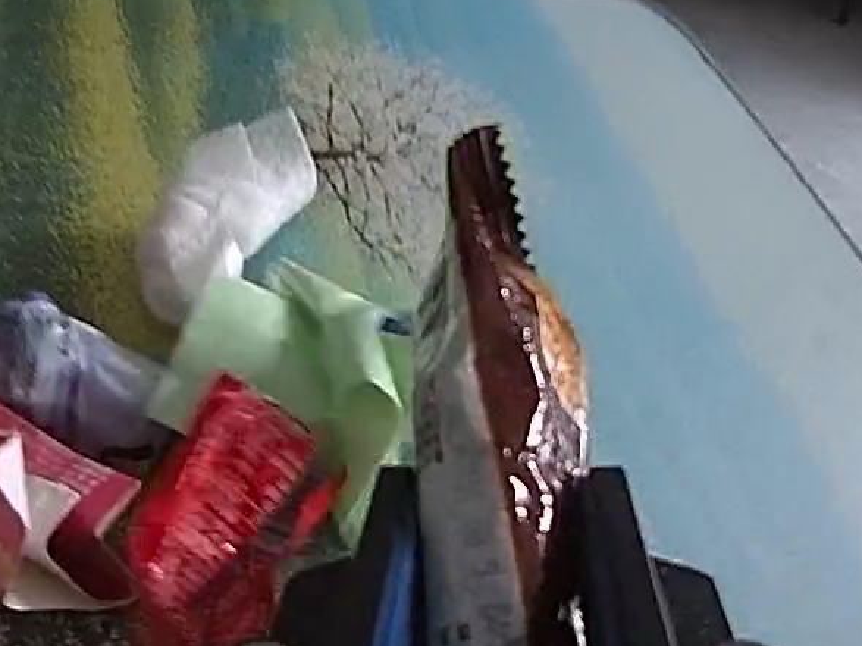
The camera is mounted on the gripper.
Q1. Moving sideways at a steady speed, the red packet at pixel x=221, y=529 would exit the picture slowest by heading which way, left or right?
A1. right

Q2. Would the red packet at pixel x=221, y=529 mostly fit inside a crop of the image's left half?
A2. yes

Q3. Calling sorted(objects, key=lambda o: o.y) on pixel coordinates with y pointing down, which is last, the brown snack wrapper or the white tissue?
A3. the brown snack wrapper

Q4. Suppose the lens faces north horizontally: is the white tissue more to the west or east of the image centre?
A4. west

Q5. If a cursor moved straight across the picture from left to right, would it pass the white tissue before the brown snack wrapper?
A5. yes

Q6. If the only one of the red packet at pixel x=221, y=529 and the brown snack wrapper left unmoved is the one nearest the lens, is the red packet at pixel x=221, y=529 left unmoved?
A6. no

